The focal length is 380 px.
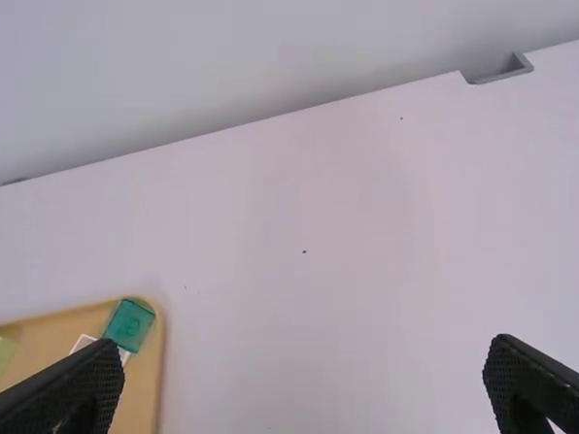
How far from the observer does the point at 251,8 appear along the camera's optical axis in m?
0.35

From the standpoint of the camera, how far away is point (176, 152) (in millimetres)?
429

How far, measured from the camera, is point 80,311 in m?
0.32

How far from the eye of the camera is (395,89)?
16.02 inches

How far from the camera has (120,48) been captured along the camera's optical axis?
0.37 m

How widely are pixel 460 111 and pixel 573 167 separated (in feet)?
0.37

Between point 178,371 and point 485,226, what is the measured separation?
257mm

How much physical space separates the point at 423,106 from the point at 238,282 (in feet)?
0.83

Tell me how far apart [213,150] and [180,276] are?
0.15m

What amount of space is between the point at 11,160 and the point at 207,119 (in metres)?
0.25

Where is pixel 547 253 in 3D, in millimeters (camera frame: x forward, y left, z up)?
(265, -186, -27)

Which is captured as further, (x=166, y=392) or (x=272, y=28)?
(x=272, y=28)

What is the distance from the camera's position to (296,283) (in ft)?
0.98

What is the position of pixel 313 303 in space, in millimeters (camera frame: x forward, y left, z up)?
(286, -18, -65)

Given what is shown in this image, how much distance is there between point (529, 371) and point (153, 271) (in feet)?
1.03

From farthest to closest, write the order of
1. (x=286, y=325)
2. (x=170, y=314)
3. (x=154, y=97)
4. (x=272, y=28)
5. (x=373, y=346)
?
(x=154, y=97) > (x=272, y=28) > (x=170, y=314) > (x=286, y=325) > (x=373, y=346)

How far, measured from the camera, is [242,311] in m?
0.30

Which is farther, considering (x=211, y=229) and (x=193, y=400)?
(x=211, y=229)

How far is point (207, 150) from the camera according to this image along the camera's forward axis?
1.374ft

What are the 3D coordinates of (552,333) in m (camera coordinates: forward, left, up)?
(0.235, -0.169, -0.075)

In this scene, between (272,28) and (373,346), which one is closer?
(373,346)

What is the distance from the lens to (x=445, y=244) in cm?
28.9

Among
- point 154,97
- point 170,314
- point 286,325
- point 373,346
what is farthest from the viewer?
point 154,97
